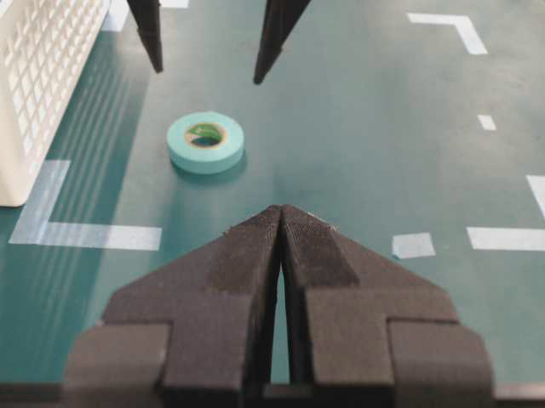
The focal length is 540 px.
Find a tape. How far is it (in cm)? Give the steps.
Pixel: (205, 142)
Edge pixels: (168, 143), (243, 143)
Span in the image = 243 - 168 = 75 px
Actual span ≈ 5.2 cm
Distance = focal length × actual span / span in the image = 540 × 5.2 / 75 = 37.4 cm
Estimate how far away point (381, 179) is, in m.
0.376
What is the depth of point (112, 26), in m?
0.492
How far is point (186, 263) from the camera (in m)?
0.099
